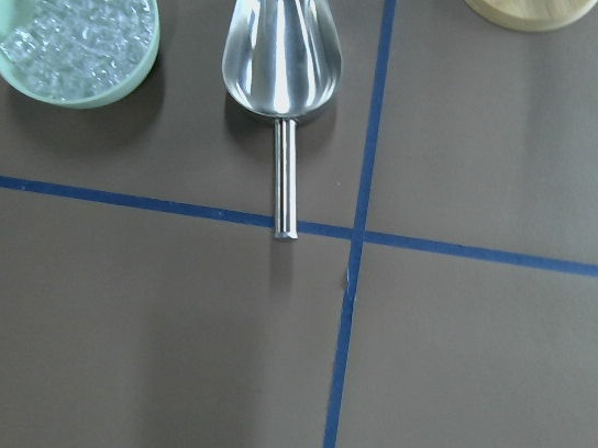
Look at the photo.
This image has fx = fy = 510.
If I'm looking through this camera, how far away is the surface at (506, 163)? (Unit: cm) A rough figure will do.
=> 43cm.
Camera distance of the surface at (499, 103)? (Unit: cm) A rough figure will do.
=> 44cm.
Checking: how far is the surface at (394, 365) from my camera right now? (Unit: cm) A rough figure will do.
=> 41cm.
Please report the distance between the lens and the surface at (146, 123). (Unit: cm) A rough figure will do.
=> 44cm.
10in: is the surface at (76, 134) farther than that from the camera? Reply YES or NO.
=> YES.
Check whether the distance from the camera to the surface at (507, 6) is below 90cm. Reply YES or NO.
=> YES.
